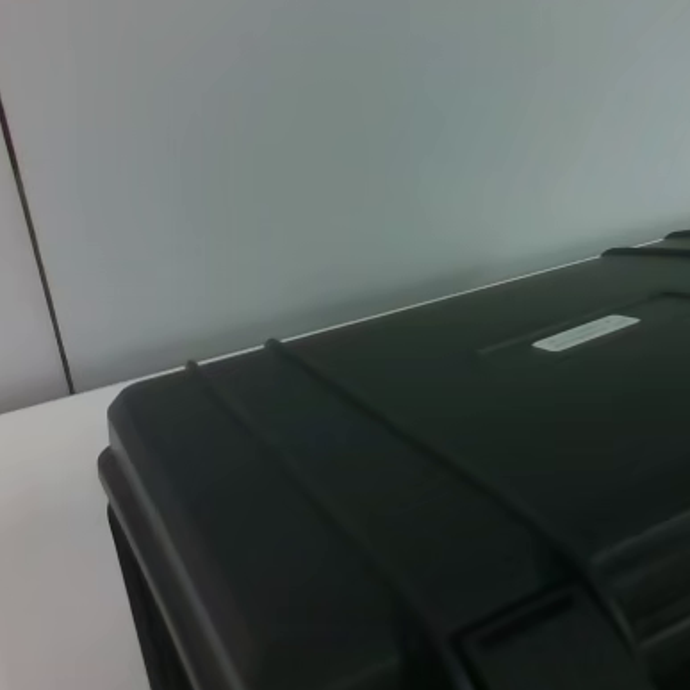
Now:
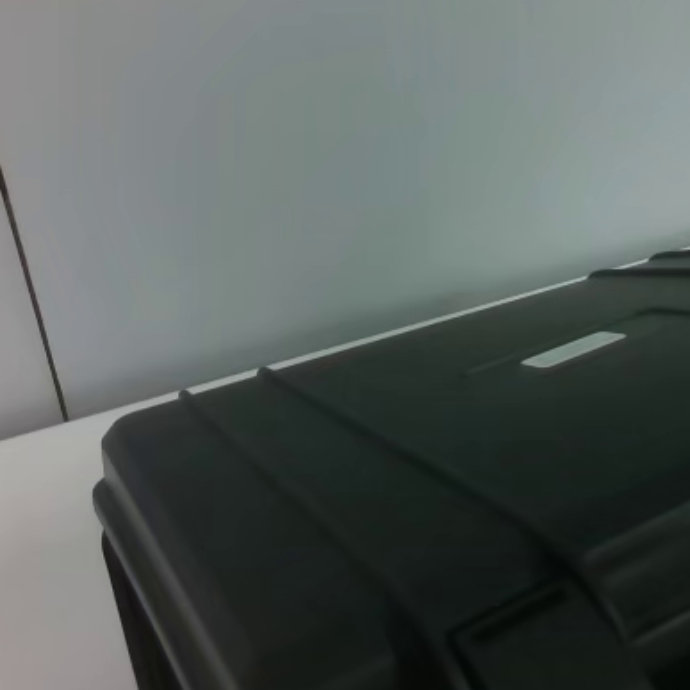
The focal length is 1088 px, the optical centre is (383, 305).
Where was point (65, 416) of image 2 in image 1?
[71, 388]
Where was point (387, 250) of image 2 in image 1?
[398, 226]
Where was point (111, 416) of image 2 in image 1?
[117, 386]
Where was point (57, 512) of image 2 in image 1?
[63, 485]
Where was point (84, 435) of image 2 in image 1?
[90, 408]
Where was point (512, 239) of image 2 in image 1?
[524, 218]
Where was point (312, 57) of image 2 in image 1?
[328, 28]
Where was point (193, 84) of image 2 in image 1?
[206, 53]
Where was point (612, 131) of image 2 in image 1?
[628, 109]
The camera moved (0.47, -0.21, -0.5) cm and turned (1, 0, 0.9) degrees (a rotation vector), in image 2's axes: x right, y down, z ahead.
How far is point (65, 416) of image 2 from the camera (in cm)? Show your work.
Same point in image 1: (71, 388)
Lens distortion: small
With the camera's turn undone = (71, 388) rotated by (-1, 0, -0.9) degrees = (72, 412)
Disparity in x = 72 - 65 = 7 px, too small to triangulate
Depth ≈ 50.0 cm
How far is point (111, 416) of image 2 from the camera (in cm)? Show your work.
Same point in image 1: (117, 386)
Lens distortion: small
With the camera's turn undone = (117, 386) rotated by (-1, 0, -0.9) degrees = (118, 409)
Disparity in x = 118 - 111 = 7 px, too small to triangulate
Depth ≈ 50.3 cm
